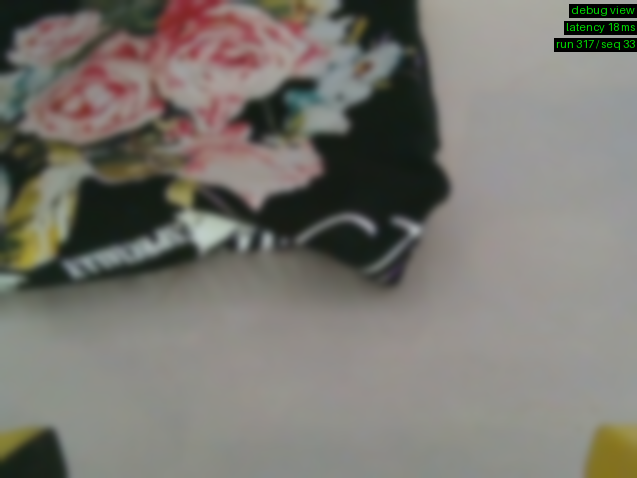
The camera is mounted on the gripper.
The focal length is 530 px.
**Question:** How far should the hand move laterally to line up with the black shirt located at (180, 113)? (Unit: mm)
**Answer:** left: 54 mm

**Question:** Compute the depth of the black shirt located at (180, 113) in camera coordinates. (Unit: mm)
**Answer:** 203 mm

